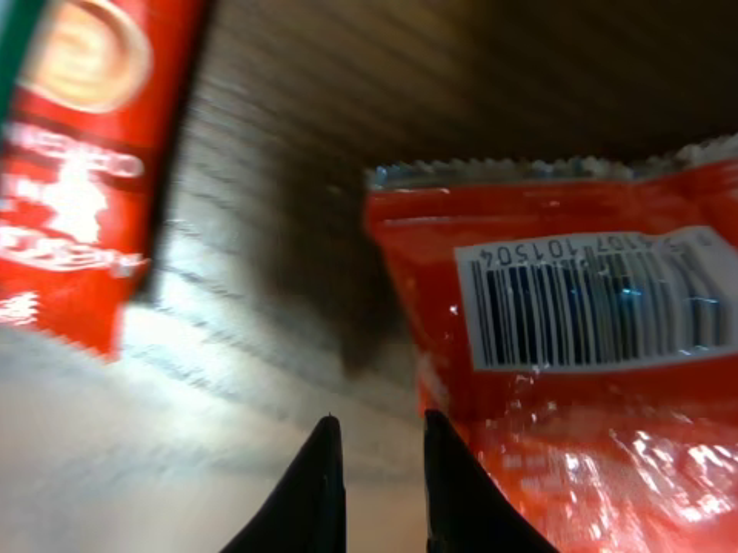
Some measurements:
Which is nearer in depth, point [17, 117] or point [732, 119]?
point [17, 117]
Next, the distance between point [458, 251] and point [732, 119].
6.0 cm
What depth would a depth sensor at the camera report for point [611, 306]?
9.3 cm
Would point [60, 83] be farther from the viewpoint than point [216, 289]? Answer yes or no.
no
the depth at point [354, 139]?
9.0 cm
